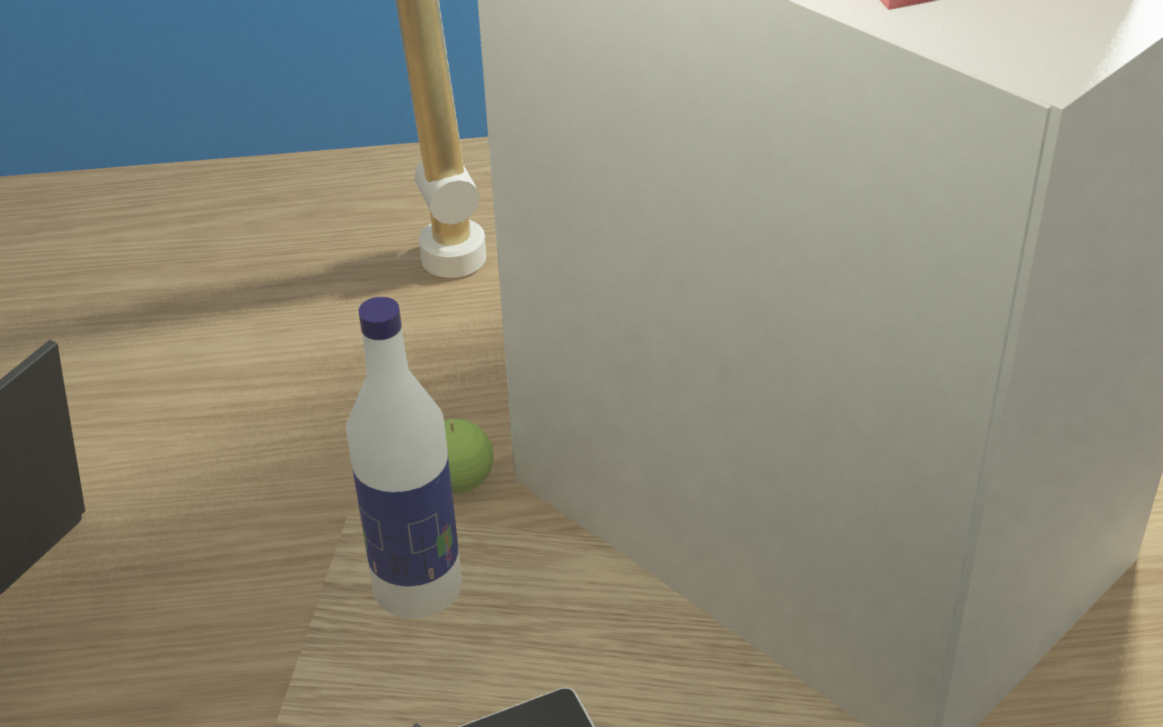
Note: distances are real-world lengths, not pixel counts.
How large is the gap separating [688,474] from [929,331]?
0.32 meters

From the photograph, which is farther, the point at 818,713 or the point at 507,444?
the point at 507,444

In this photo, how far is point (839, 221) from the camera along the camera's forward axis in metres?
1.00

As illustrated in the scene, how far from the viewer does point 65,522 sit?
4.687 feet

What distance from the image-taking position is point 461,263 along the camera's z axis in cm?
168.8

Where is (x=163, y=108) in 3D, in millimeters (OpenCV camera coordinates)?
(-473, -288, 1835)

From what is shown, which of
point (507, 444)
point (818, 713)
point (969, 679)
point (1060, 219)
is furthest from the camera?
point (507, 444)

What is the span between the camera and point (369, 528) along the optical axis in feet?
4.26

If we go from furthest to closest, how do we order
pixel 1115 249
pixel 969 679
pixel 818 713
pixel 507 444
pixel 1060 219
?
pixel 507 444
pixel 818 713
pixel 969 679
pixel 1115 249
pixel 1060 219

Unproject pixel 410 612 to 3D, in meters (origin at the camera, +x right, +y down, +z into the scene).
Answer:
(-0.142, 0.207, 1.348)

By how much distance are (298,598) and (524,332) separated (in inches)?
11.78

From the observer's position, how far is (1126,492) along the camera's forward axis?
4.147 feet

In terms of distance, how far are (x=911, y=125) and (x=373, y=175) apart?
1.02 m

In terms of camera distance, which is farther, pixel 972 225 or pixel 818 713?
pixel 818 713

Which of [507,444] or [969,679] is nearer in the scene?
[969,679]

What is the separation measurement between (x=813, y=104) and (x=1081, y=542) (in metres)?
0.46

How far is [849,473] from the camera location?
1118 millimetres

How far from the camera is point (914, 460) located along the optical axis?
106.2cm

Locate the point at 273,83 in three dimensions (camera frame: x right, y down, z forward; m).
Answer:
(-0.348, -0.316, 1.829)

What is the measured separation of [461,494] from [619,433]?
0.22m

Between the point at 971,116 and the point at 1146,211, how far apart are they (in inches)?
7.37

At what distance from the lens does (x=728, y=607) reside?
4.328 feet

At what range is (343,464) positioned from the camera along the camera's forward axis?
149.7cm
